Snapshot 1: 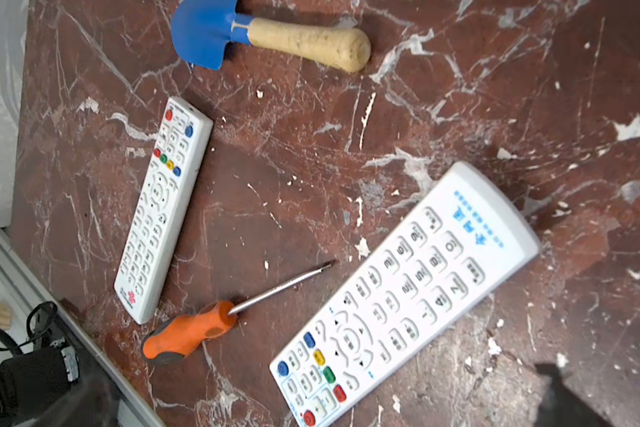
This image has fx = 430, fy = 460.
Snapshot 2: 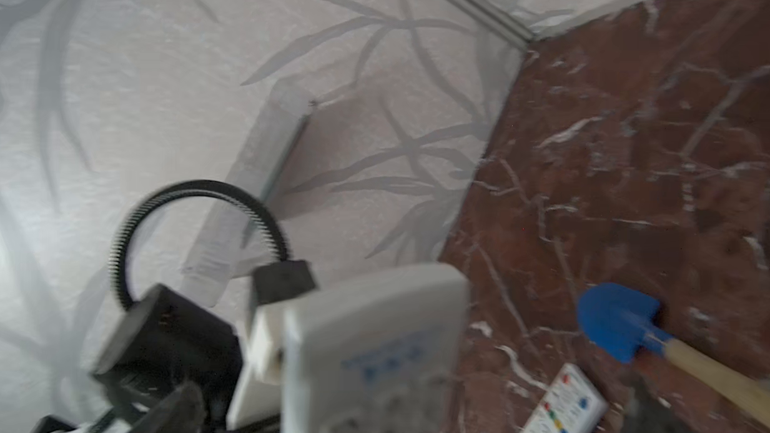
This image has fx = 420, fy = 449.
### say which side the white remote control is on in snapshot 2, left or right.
Right

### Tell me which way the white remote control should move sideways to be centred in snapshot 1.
Left

